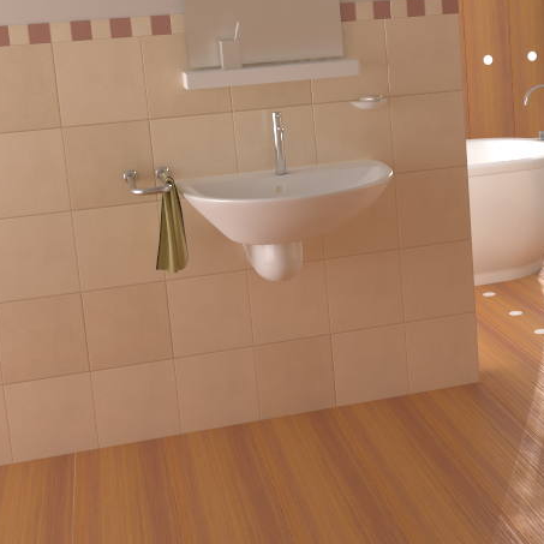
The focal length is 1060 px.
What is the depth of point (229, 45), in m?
3.353
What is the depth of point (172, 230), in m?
3.267
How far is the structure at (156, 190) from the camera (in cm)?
327.8
